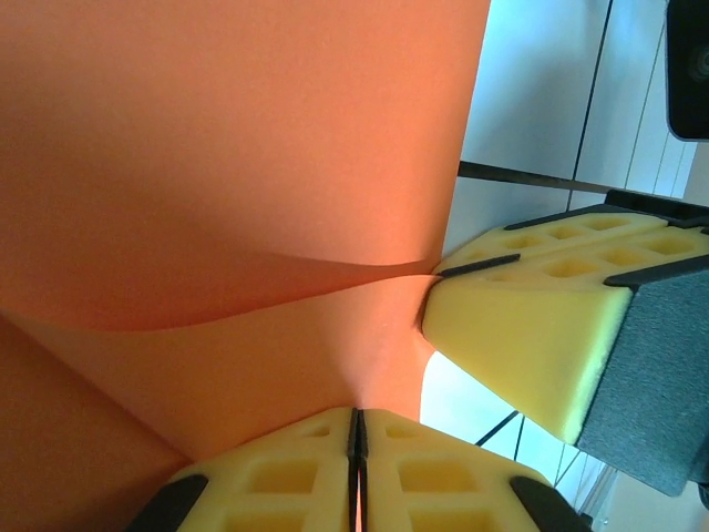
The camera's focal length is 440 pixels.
viewer distance to the point at 386,375 ... 10.6 cm.
the point at 515,162 distance from viewpoint ... 13.6 cm.
viewer distance to the point at 692,222 ... 11.2 cm.
depth to the point at 300,467 ... 7.2 cm.
less depth (the point at 274,238 vs the point at 433,399) ... The point at 274,238.
